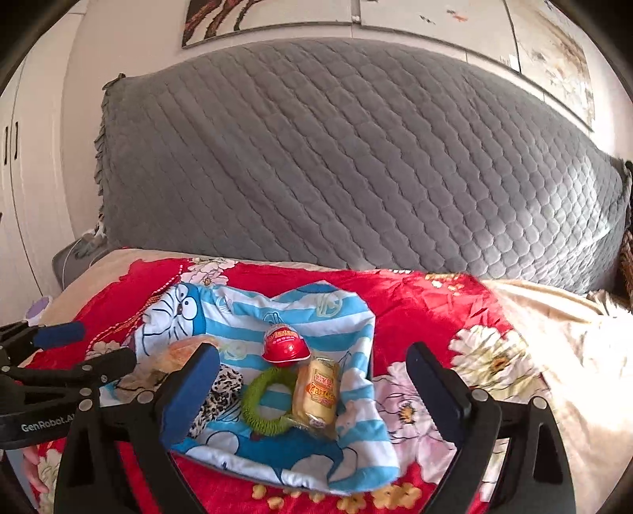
Measure the point at (228, 402) to the striped cloth near (348, 435), straight line.
A. 23.0 centimeters B. 39.2 centimeters C. 7.9 centimeters D. 13.5 centimeters
D.
Is the gap between the camera and the striped cloth near (348, 435) smaller than 36 centimeters?
A. No B. Yes
B.
I'd like to know which is nearer the camera: the point at (228, 402) or the point at (342, 329).
A. the point at (228, 402) B. the point at (342, 329)
A.
For this image, determine the depth of the point at (466, 328).
A. 30.3 centimeters B. 64.4 centimeters
A.
Please tell me the depth of the point at (441, 376) as seen from the camera.
A. 7.9 centimeters B. 15.0 centimeters C. 28.6 centimeters D. 54.4 centimeters
A.
Measure how far the point at (220, 241) and the point at (183, 397) are from each other.
A. 25.4 centimeters B. 53.0 centimeters
B.
Judging from the image, how far is the point at (466, 328) from the point at (441, 376)?
A. 40.4 centimeters B. 14.6 centimeters C. 20.5 centimeters D. 28.8 centimeters
D.
Would the point at (220, 241) be more than 30 centimeters from the camera in this shot?
A. Yes B. No
A.
